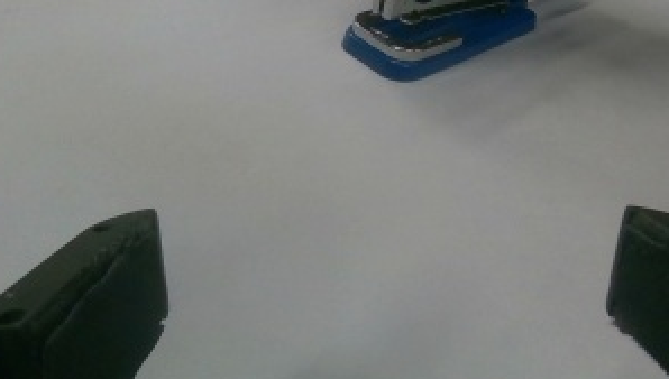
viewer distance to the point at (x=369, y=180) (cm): 21.0
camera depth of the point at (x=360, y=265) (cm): 17.6
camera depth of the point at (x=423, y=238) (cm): 18.8
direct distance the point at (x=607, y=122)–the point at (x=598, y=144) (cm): 2.4
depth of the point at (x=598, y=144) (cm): 24.3
